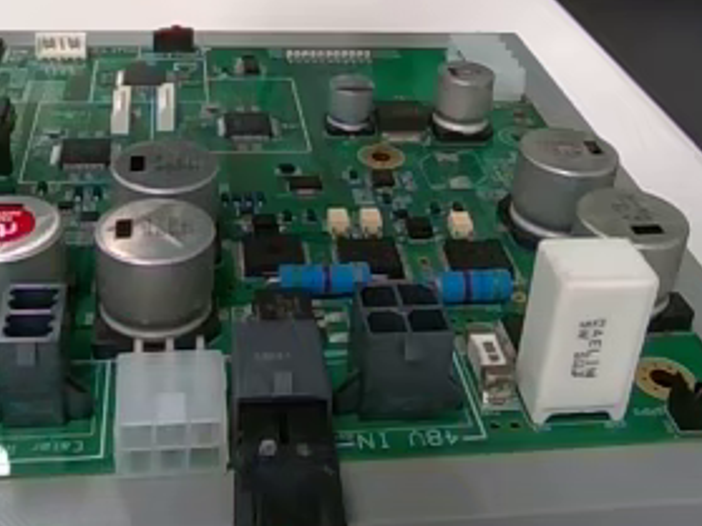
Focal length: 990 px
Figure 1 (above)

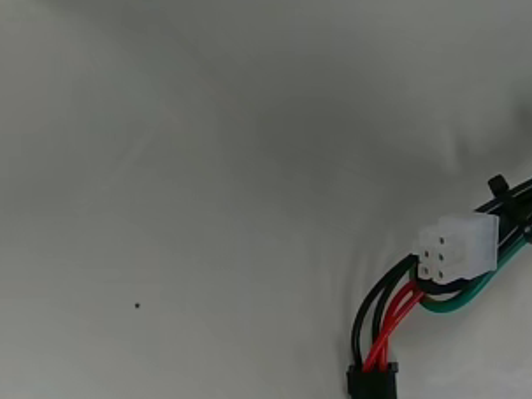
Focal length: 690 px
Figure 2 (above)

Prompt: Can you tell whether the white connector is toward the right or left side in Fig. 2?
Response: right

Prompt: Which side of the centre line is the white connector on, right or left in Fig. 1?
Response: left

